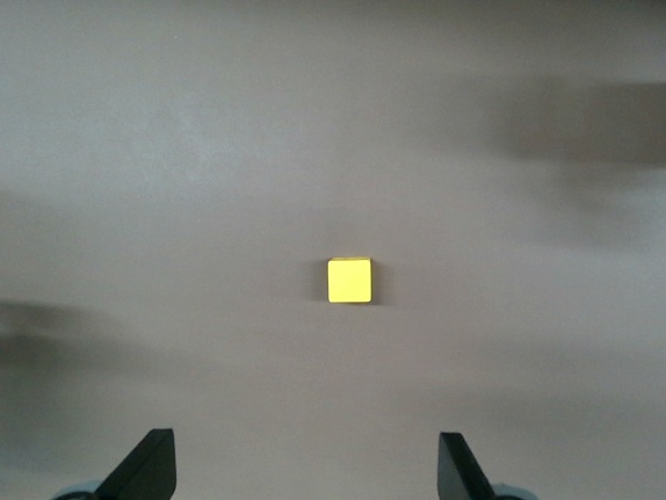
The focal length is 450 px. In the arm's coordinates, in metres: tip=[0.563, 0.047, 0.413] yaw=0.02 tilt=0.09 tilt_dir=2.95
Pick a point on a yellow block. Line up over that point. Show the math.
Yellow block: pixel (349, 273)
Spot straight below the gripper: (354, 299)
Gap right in the picture ~ -0.006 m
Gap up in the picture ~ 0.031 m
Picture right, in the arm's axes = (cos(yaw), sin(yaw)) = (cos(0.02), sin(0.02)) = (1.000, 0.020)
Picture up, in the arm's axes = (-sin(yaw), cos(yaw)) = (-0.020, 1.000)
Move = gap right * picture right + gap up * picture up = -0.006 * (1.000, 0.020) + 0.031 * (-0.020, 1.000) = (-0.007, 0.031) m
New position = tip + move = (0.563, 0.047) + (-0.007, 0.031) = (0.556, 0.078) m
Distance to move = sqrt((-0.007)**2 + 0.031**2) = 0.032 m
Lined up to begin with (within 0.02 m)? 0.032 >= 0.02, so no
